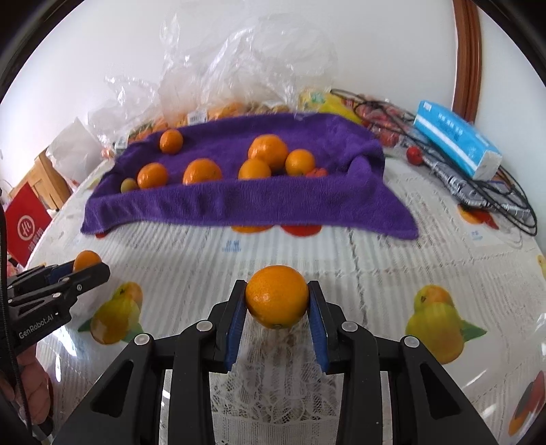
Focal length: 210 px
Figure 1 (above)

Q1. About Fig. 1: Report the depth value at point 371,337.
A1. 2.7 inches

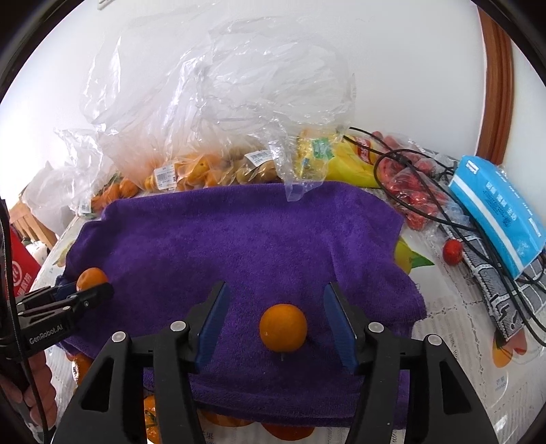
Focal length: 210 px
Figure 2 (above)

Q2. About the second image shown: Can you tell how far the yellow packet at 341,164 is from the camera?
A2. 9.9 inches

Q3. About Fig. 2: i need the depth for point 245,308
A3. 6.3 inches

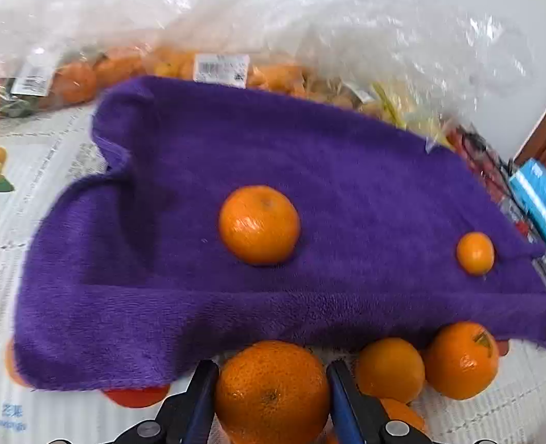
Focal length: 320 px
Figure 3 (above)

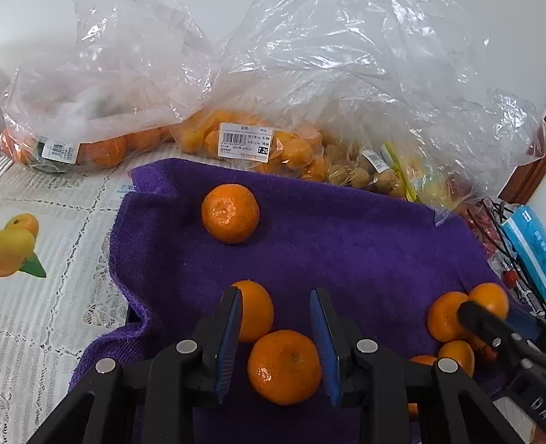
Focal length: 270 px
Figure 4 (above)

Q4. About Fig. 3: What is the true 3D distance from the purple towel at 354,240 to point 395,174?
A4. 5.0 inches

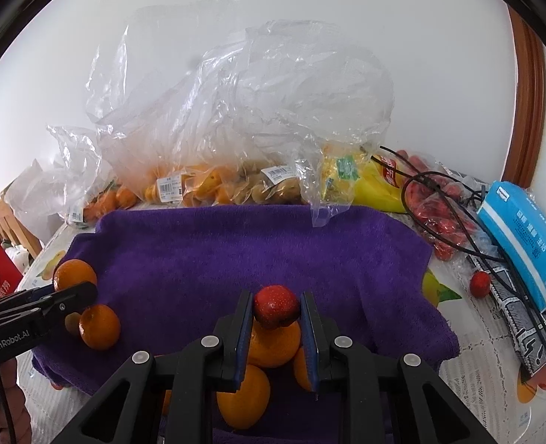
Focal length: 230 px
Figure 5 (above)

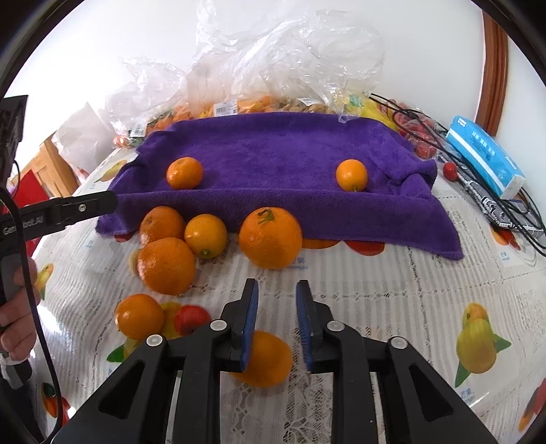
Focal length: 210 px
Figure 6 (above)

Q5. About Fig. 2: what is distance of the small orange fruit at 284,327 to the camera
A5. 4.7 inches

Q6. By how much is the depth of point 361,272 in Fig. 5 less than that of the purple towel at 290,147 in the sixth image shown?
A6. 3.5 inches

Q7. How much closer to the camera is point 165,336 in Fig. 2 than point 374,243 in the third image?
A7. 5.6 inches

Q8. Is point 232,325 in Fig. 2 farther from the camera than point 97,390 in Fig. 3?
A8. Yes

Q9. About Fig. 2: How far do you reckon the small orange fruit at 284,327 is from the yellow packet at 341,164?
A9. 8.3 inches

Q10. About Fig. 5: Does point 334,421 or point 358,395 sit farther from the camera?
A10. Point 334,421

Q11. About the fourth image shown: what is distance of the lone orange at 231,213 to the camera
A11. 7.3 inches

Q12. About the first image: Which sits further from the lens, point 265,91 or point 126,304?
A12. Point 265,91

